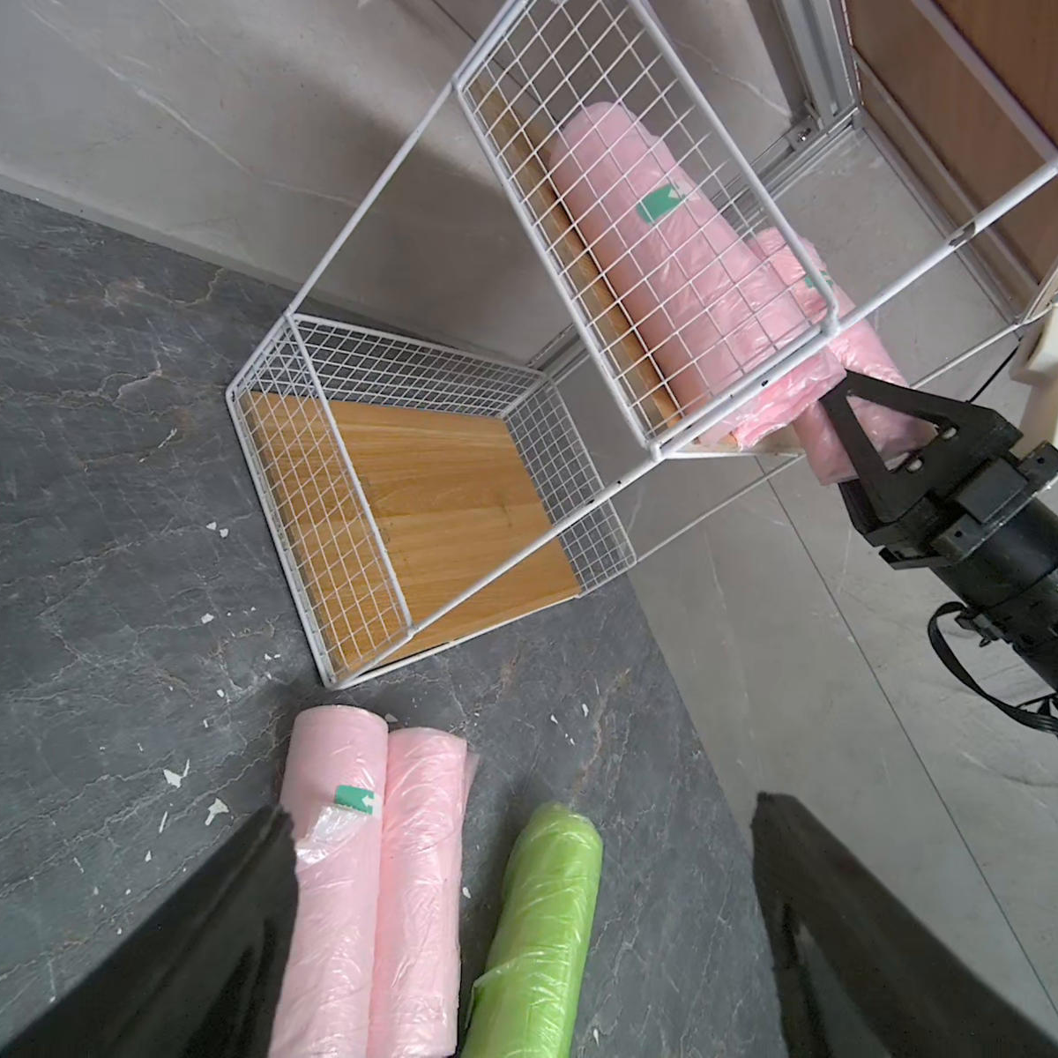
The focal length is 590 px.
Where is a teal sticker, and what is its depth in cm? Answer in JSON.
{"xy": [662, 200], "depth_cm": 24.1}
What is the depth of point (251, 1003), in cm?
8.8
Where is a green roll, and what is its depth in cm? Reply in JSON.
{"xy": [526, 989], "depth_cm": 30.4}
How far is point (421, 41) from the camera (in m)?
0.410
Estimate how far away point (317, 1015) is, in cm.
22.9
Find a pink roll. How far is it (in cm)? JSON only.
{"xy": [339, 743], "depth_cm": 29.1}
